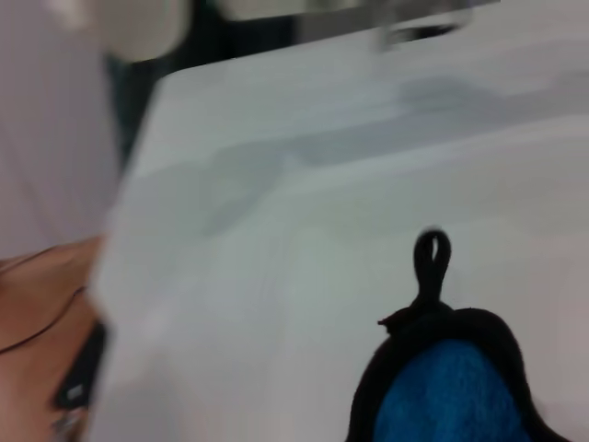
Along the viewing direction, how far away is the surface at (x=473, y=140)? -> 403 mm
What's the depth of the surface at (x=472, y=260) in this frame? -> 301 mm
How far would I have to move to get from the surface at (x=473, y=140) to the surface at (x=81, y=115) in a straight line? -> 877 mm
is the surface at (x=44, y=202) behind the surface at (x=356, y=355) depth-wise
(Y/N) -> Y
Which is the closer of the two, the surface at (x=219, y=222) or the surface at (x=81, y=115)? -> The surface at (x=219, y=222)
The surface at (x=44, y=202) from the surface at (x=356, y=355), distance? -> 1046 mm
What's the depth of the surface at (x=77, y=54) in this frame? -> 1014 mm
